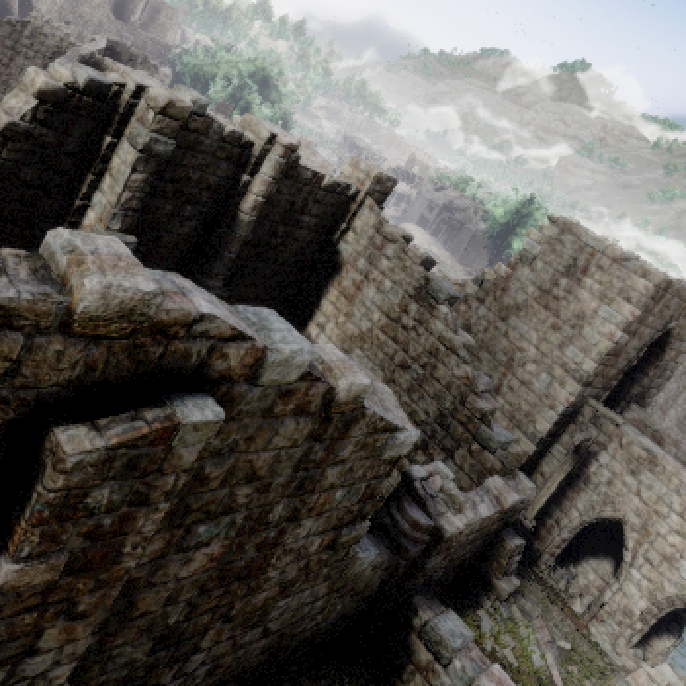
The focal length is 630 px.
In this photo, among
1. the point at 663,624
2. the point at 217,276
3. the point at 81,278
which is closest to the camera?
the point at 81,278

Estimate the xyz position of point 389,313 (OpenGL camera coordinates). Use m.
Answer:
(1.40, 1.02, -19.77)

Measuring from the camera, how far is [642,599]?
67.4 ft

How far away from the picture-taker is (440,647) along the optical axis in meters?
13.2

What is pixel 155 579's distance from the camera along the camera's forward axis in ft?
23.3

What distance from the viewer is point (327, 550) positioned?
10200 millimetres

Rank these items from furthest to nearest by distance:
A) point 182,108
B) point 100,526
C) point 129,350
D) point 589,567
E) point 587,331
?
1. point 589,567
2. point 587,331
3. point 182,108
4. point 100,526
5. point 129,350

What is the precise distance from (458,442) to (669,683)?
28.4 feet

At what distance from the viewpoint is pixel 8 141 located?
38.9ft

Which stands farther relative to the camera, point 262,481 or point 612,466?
point 612,466

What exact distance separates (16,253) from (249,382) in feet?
8.10

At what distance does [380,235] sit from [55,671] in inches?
627

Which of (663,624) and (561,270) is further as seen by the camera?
(663,624)

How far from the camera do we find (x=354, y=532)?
10286 mm

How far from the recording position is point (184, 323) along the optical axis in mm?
4779

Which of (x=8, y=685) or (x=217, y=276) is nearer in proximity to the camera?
(x=8, y=685)

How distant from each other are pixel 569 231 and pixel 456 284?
15.1ft

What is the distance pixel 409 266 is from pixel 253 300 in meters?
5.18

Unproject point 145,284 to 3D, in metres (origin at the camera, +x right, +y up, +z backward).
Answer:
(-1.38, 0.42, -4.25)

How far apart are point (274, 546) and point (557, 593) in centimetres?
1601

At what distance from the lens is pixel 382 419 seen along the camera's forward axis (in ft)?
27.9

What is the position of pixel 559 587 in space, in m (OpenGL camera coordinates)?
(6.86, -7.61, -22.68)

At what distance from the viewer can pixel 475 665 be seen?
13.2m
